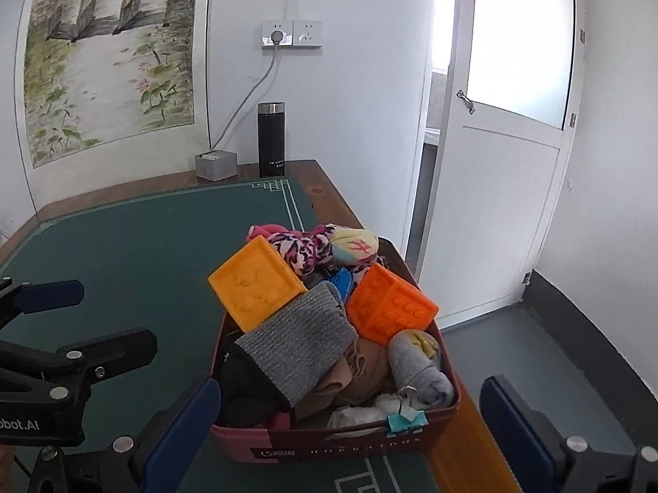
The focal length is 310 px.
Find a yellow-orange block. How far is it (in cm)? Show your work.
Pixel: (254, 289)
Opposite edges: (224, 309), (284, 261)
Apparent size = √((284 − 224)² + (309 − 261)²) = 77 px
Physical size ≈ 5.7 cm
Depth = focal length × physical size / apparent size = 310 × 5.7 / 77 = 22.9 cm
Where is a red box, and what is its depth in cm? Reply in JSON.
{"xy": [340, 448], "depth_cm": 19.3}
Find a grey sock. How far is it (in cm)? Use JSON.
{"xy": [299, 342], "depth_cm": 20.6}
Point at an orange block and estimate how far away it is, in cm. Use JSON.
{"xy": [390, 310], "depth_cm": 24.9}
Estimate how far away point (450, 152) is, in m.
0.873
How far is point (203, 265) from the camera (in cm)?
40.4
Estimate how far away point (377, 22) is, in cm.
66.7
